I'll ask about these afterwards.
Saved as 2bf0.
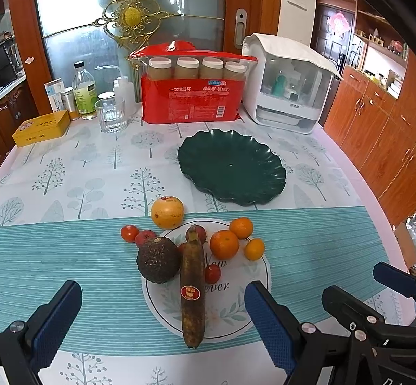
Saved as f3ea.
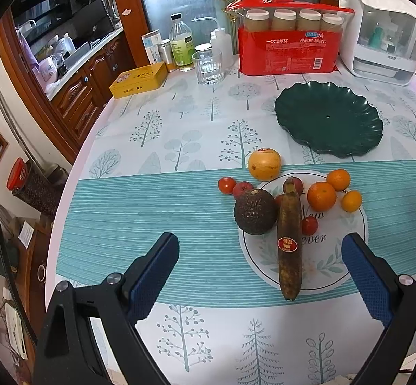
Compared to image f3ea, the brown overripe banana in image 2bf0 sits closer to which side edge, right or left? left
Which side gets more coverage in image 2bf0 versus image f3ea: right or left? right
